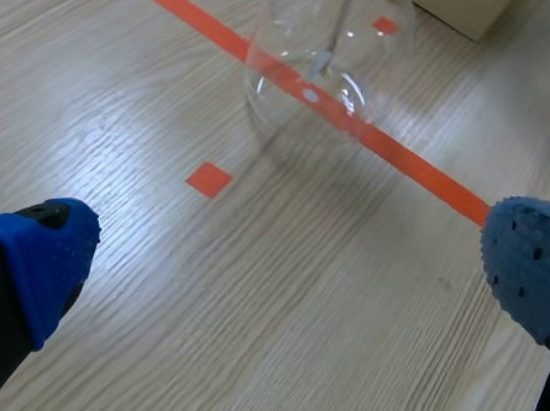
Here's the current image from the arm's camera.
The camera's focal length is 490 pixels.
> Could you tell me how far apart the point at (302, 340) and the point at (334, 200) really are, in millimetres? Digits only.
88
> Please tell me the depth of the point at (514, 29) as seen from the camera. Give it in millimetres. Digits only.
429
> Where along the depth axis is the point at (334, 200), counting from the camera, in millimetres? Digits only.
292
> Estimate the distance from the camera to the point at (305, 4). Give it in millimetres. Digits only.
249
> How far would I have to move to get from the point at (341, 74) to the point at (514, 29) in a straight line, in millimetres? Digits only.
245
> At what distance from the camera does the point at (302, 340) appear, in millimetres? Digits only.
245
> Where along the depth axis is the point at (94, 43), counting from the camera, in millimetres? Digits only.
318
